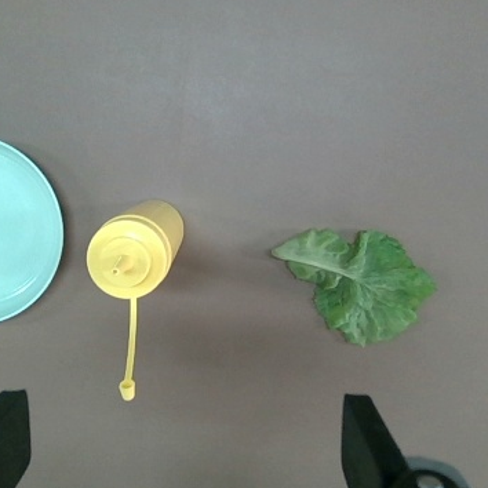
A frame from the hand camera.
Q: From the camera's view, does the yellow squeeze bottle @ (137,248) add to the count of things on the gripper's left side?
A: yes
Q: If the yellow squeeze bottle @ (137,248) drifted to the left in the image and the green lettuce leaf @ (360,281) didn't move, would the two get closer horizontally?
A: no
